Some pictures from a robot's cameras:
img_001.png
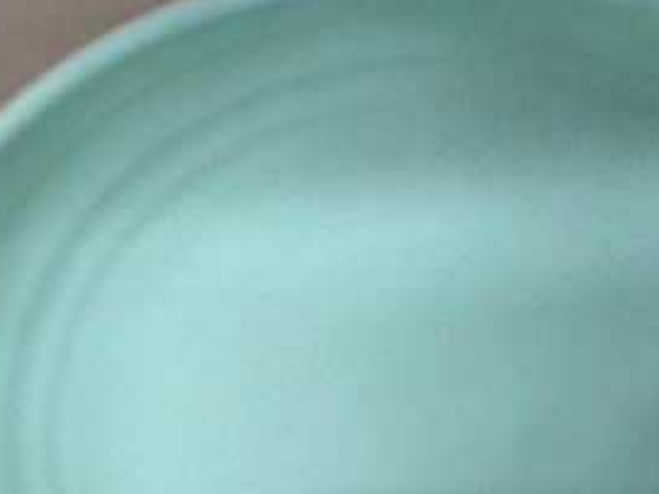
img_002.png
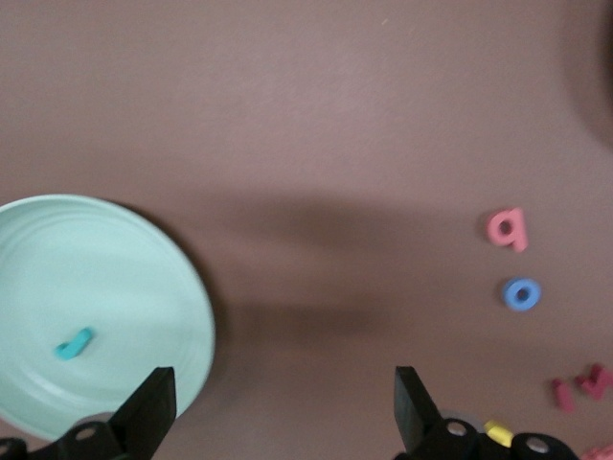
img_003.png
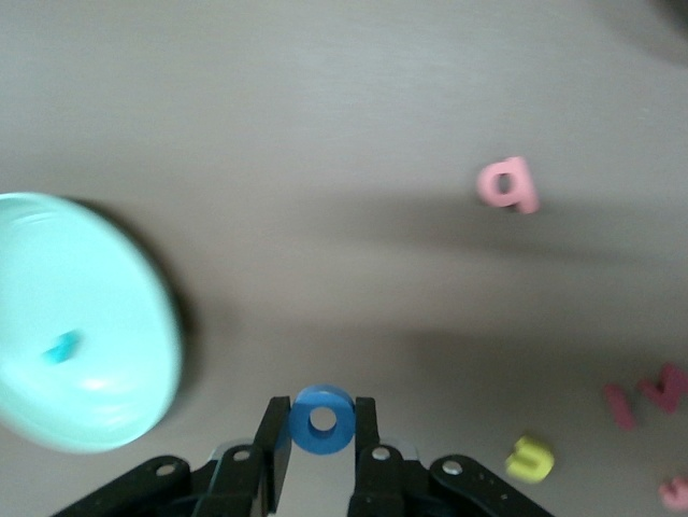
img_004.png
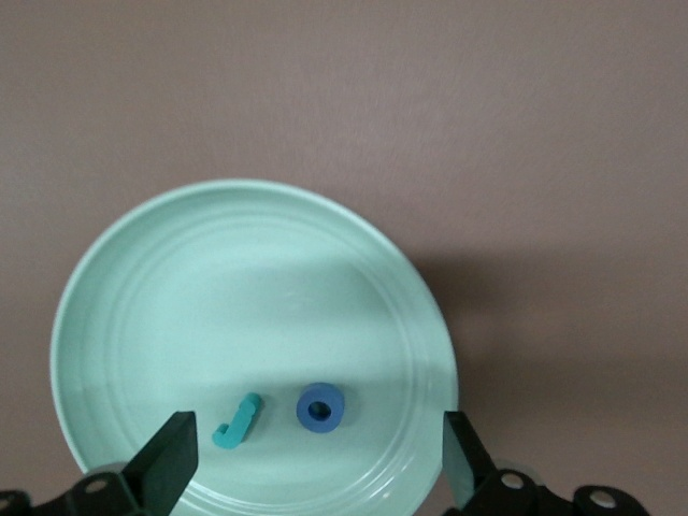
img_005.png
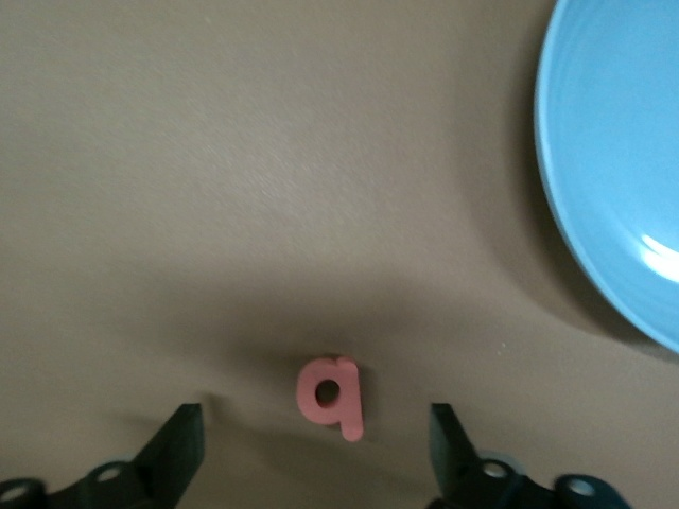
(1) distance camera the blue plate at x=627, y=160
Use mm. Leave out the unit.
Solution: 170
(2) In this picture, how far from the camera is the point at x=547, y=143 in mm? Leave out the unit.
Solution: 151
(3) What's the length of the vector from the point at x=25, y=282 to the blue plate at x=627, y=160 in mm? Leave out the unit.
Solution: 247
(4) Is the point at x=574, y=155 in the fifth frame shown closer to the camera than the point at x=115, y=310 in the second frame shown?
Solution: yes
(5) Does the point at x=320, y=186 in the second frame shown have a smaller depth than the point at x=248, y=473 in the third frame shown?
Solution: no
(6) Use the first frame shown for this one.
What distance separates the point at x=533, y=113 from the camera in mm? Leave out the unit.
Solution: 129
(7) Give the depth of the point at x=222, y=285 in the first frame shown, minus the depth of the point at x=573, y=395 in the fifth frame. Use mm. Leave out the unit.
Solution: -25
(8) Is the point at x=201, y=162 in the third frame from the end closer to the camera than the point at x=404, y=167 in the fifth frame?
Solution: no
